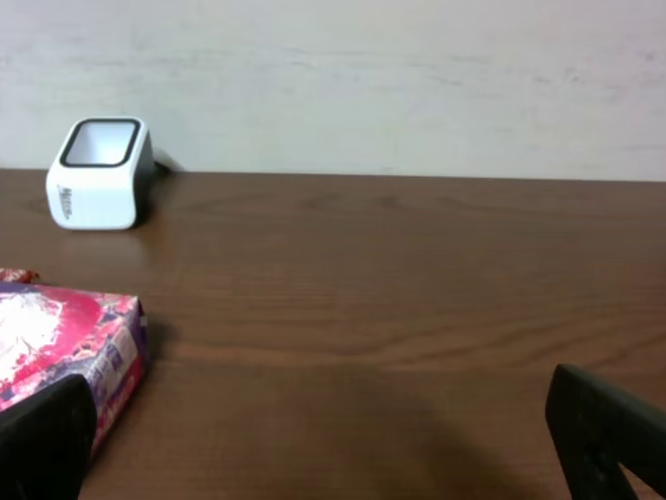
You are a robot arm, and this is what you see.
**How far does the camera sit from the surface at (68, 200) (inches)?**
Roughly 17.1 inches.

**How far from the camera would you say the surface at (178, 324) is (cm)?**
Roughly 34.6 centimeters.

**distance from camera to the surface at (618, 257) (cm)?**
Roughly 45.4 centimeters.

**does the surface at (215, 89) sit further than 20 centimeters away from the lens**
Yes.

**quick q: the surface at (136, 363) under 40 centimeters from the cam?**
Yes.

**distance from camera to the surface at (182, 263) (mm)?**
Roughly 417 millimeters.

